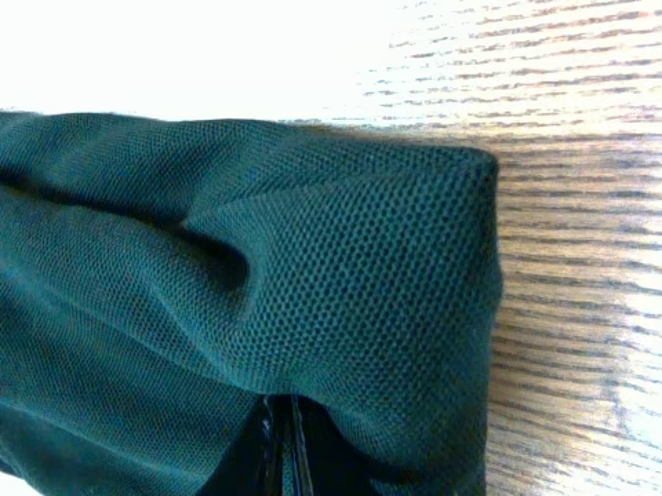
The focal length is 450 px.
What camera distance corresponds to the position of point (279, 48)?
8.8cm

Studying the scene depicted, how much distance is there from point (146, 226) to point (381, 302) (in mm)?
54

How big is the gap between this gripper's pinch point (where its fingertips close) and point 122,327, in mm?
44

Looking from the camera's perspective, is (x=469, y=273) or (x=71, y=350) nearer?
(x=469, y=273)

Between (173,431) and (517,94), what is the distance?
0.344 ft

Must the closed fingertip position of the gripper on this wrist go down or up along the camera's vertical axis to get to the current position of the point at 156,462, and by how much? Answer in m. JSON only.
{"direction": "down", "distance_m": 0.021}

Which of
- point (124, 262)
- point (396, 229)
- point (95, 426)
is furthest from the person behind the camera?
point (95, 426)

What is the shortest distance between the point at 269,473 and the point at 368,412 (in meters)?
0.024

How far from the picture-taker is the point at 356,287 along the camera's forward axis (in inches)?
2.96

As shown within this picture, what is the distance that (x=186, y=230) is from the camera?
96mm

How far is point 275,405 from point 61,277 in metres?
0.061

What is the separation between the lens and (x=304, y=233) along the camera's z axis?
0.253 feet

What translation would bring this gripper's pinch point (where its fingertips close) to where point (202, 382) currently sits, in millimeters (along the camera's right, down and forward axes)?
(-23, -3, 9)

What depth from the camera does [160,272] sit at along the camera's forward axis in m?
0.089

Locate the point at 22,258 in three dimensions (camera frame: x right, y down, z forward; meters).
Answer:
(-0.077, 0.003, 0.106)

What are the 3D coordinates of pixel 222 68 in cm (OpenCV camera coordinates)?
(-2.4, -3.9, 9.5)

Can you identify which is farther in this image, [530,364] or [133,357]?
[133,357]

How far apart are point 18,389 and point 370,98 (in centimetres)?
12.5

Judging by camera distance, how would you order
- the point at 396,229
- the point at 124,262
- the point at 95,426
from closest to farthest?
the point at 396,229
the point at 124,262
the point at 95,426

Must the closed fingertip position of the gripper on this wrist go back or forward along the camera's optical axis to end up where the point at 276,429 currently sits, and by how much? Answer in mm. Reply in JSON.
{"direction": "back", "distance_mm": 21}

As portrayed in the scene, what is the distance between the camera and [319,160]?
83mm

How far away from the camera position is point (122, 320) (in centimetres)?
9.8

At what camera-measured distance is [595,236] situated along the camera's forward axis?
2.91 inches

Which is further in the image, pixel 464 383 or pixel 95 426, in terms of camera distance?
pixel 95 426

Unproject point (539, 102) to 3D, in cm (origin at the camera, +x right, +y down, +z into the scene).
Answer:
(3.3, -2.3, 7.2)

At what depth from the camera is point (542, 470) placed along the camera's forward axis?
3.46 inches

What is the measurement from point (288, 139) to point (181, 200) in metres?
0.031
